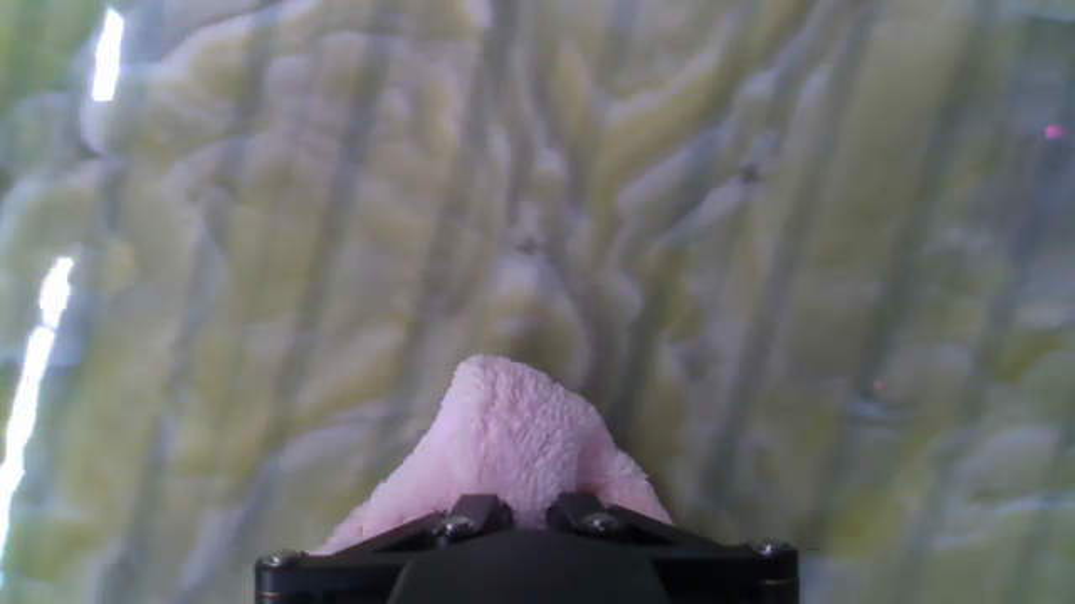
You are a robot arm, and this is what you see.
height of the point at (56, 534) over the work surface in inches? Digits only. 0.0
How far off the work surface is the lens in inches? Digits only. 10.6
